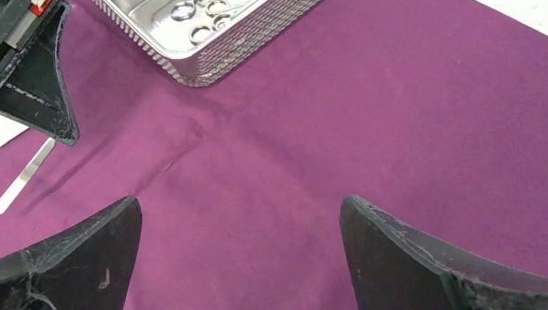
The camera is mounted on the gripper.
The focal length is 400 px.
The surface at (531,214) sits 0.340 m from the camera.
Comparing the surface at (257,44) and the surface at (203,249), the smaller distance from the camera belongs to the surface at (203,249).
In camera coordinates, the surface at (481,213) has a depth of 0.343 m.
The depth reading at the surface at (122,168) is 0.385 m.
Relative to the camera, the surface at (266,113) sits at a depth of 0.403 m.
